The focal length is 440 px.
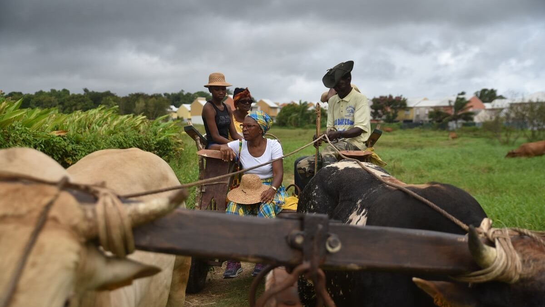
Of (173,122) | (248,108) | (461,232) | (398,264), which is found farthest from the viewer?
(173,122)

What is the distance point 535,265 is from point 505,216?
17.3ft

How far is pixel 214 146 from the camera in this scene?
538 centimetres

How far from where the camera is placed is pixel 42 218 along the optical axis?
4.60 feet

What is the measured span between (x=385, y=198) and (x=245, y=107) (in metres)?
3.91

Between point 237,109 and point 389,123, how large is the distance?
51940 millimetres

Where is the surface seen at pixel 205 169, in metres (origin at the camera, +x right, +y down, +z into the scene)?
(-0.77, 0.18, 5.07)

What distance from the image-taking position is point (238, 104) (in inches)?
259

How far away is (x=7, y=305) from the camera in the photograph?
1277mm

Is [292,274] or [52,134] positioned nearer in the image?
[292,274]

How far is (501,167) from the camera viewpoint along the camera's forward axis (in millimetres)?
14734

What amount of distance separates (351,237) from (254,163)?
130 inches

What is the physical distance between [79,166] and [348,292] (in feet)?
6.46

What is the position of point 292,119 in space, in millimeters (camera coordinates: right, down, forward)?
(2116, -3648, 47312)

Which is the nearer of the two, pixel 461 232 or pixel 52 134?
pixel 461 232

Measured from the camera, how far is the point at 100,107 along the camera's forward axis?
12.8m

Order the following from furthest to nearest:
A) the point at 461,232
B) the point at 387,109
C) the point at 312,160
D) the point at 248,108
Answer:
the point at 387,109
the point at 248,108
the point at 312,160
the point at 461,232

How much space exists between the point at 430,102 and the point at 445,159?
59023 millimetres

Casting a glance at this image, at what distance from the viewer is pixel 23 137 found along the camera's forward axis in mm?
6172

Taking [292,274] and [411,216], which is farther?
[411,216]

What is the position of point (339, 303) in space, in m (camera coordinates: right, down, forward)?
(0.46, 1.02, 3.02)

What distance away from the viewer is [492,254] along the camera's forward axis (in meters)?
1.76

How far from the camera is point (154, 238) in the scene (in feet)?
5.00
